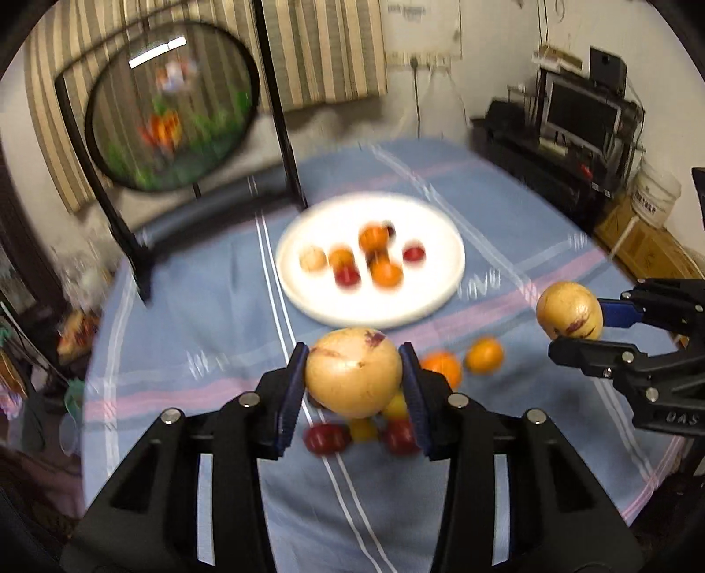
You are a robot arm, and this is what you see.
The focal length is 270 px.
Q: Which one is farther, camera-wise: the large tan fruit at [353, 373] or the blue checked tablecloth at [198, 335]? Reply in plain English.
A: Of the large tan fruit at [353, 373] and the blue checked tablecloth at [198, 335], the one with the larger depth is the blue checked tablecloth.
Q: Now find how far the blue checked tablecloth at [198, 335] is from point [452, 129]. (in centimeters) Reply in plain English.
A: The distance separating point [452, 129] and the blue checked tablecloth at [198, 335] is roughly 140.1 cm.
Q: Tell me how far into the scene point [452, 129] sits, measured from the camera. (in centimeters) Reply in plain English.
A: Looking through the camera, point [452, 129] is about 117.1 cm away.
Q: How far is point [290, 333] from the large tan fruit at [353, 373]? (in centimeters) Reply in plain English.
A: The distance from point [290, 333] to the large tan fruit at [353, 373] is 23.8 cm.
Q: What is the distance between the camera and point [290, 333]? (in centimeters) Reply in plain English.
A: Point [290, 333] is at a depth of 32.2 cm.
Q: The white plate at [423, 304] is how far from the camera? (in centimeters) Reply in plain English.
A: The camera sees the white plate at [423, 304] at a depth of 30.9 cm.
Q: Distance of point [478, 346] from camera < 54 cm?
A: Yes.
